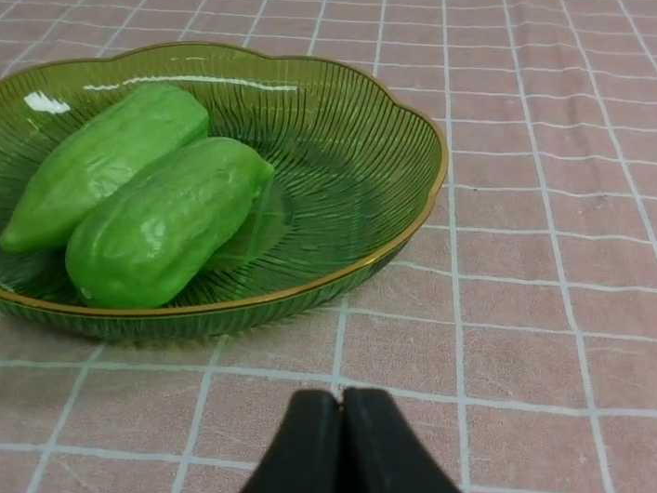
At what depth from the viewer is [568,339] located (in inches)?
13.68

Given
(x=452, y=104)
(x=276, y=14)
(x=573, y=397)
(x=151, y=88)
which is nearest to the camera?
(x=573, y=397)

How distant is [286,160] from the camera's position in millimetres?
460

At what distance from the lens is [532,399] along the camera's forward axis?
0.321m

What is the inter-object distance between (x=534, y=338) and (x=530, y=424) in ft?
0.157

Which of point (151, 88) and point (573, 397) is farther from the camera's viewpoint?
point (151, 88)

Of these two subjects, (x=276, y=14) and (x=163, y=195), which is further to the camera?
(x=276, y=14)

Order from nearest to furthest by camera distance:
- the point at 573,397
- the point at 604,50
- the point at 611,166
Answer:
the point at 573,397, the point at 611,166, the point at 604,50

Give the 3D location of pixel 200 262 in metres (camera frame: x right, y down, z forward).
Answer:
(-0.054, 0.007, 0.356)

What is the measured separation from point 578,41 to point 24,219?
42.2 cm

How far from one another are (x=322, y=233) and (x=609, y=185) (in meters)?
0.161

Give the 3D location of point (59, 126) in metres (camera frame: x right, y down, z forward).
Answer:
(-0.145, -0.065, 0.451)

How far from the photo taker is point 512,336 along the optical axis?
0.348 m

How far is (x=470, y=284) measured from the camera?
1.234 feet

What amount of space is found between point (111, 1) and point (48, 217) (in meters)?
0.362

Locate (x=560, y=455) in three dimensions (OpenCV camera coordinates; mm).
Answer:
(81, 73, 299)

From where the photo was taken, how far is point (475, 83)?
553 millimetres

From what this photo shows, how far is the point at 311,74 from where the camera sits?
47.7 centimetres

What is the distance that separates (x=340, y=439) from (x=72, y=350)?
256 mm

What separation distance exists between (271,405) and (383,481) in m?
0.226

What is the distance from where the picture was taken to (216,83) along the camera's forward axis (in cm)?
47.7

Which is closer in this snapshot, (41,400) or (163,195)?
(41,400)

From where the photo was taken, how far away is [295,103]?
47.5cm
